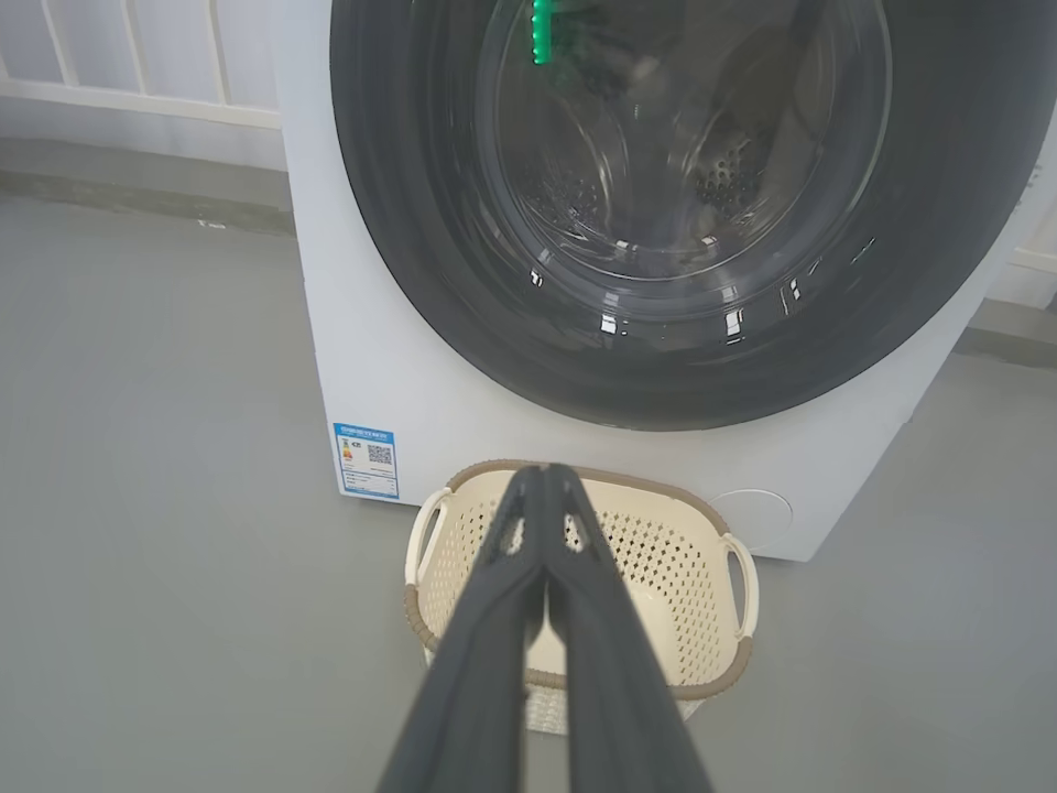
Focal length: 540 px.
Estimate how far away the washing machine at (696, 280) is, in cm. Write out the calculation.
True size ≈ 56.5 cm
Opposite edges: (305, 280), (988, 280)
Apparent size = 988 − 305 = 683 px
Distance = focal length × true size / apparent size = 540 × 56.5 / 683 = 44.7 cm
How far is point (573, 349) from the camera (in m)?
0.452
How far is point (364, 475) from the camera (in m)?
0.595
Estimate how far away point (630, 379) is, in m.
0.456
